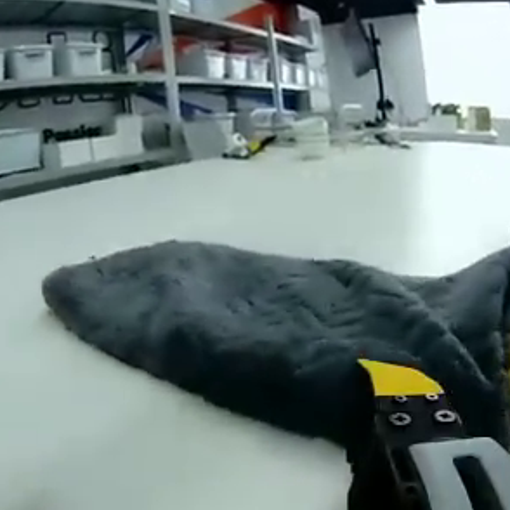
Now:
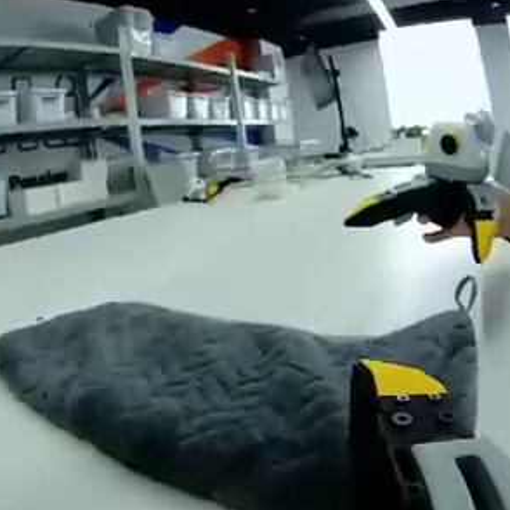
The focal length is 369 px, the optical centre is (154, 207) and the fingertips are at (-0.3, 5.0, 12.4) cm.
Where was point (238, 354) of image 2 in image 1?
[321, 287]
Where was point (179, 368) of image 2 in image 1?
[265, 300]
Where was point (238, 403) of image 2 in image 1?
[339, 331]
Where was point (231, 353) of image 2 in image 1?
[314, 286]
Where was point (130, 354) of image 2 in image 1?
[209, 288]
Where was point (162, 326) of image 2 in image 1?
[235, 262]
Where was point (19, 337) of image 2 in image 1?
[77, 274]
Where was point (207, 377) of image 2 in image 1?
[299, 308]
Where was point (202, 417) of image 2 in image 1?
[312, 344]
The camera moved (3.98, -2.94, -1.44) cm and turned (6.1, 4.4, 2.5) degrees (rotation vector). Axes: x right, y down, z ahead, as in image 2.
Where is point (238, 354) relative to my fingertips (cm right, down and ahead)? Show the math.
In image 1: (321, 287)
Lens distortion: too large to triangulate
Depth by eye ≈ 23.3 cm
Right of the camera ≈ 5.8 cm
Down from the camera ≈ 10.1 cm
From the fingertips = (right, down, depth) - fingertips = (5.8, 10.1, 23.3) - (-0.3, 5.0, 12.4) = (6.1, 5.1, 10.9) cm
Between the fingers? no
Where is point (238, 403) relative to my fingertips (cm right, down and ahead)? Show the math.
In image 1: (339, 331)
Lens distortion: too large to triangulate
Depth by eye ≈ 17.9 cm
Right of the camera ≈ 4.7 cm
Down from the camera ≈ 10.8 cm
From the fingertips = (right, down, depth) - fingertips = (4.7, 10.8, 17.9) - (-0.3, 5.0, 12.4) = (5.0, 5.8, 5.5) cm
Between the fingers? no
